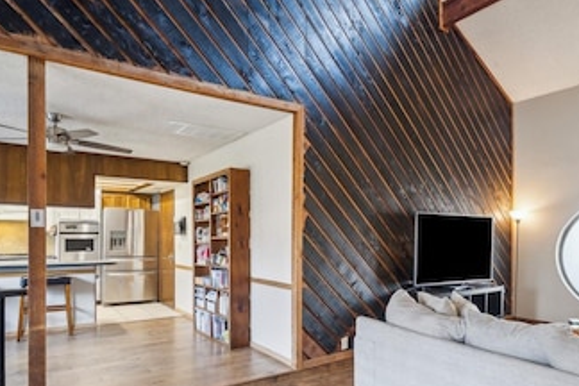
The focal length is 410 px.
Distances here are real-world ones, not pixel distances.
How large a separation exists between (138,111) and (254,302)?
2121 mm

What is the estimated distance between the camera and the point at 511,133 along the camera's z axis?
19.2ft

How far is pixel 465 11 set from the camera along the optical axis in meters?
5.02

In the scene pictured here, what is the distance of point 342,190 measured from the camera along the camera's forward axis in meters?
3.96

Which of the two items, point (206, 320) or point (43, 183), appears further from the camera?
point (206, 320)

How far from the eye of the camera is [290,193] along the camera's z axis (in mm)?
3743

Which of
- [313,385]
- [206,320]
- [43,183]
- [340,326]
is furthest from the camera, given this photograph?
[206,320]

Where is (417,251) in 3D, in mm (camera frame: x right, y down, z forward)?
(1405, 649, 4209)

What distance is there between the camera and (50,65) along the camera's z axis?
9.81 feet

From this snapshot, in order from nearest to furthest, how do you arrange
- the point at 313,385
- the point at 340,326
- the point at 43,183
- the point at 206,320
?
1. the point at 43,183
2. the point at 313,385
3. the point at 340,326
4. the point at 206,320

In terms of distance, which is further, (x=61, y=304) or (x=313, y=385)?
(x=61, y=304)

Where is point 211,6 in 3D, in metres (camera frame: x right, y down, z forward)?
(-0.56, -1.40, 3.40)

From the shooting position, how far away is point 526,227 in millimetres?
5464

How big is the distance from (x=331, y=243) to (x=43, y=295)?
89.9 inches

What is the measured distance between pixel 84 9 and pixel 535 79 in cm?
529

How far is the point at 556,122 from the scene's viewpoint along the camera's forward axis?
5310mm

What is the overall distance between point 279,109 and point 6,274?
145 inches

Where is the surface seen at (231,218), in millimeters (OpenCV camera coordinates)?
(-564, 304, 4300)

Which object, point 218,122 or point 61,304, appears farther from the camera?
point 61,304

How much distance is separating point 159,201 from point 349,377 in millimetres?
5391

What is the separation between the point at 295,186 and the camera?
3695 millimetres

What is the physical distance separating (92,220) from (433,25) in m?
5.80

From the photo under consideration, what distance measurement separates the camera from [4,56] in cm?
285
